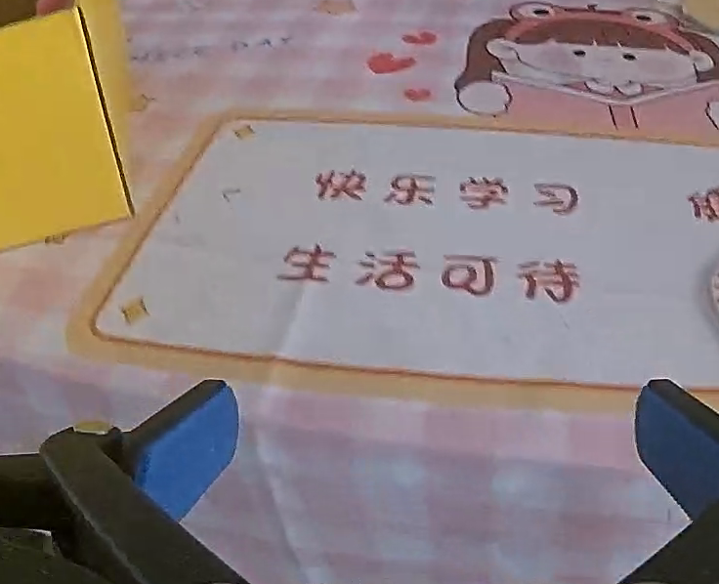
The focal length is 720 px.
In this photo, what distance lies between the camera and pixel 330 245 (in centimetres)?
34.7

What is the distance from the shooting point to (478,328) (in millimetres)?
301

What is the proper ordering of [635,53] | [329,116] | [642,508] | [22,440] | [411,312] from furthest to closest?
[635,53] → [329,116] → [22,440] → [411,312] → [642,508]

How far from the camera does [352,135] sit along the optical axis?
42.1cm

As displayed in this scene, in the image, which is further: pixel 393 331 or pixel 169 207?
pixel 169 207

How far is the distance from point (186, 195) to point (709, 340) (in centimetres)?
27.2

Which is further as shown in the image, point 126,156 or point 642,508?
point 126,156

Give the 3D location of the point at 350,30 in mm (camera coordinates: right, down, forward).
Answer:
(-9, -200, 539)

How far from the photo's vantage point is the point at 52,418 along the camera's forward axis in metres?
0.317

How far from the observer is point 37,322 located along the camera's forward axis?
32.0 centimetres

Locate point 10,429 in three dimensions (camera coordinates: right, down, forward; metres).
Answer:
(-0.179, 0.073, 0.339)

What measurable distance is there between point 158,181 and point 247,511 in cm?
19.1

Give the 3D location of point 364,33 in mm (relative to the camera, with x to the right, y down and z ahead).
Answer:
(2, -196, 533)

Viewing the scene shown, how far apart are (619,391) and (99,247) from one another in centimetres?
25.7

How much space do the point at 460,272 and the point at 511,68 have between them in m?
0.215

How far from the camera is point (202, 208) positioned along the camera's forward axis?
1.235 feet

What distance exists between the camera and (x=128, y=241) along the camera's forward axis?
360 mm

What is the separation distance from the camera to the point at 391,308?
31.4cm

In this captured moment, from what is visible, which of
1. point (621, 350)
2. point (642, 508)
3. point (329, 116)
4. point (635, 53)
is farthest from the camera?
point (635, 53)

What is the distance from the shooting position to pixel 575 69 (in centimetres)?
47.0

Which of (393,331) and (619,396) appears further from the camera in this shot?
(393,331)

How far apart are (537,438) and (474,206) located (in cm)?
14.3

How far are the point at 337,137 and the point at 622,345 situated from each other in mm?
212
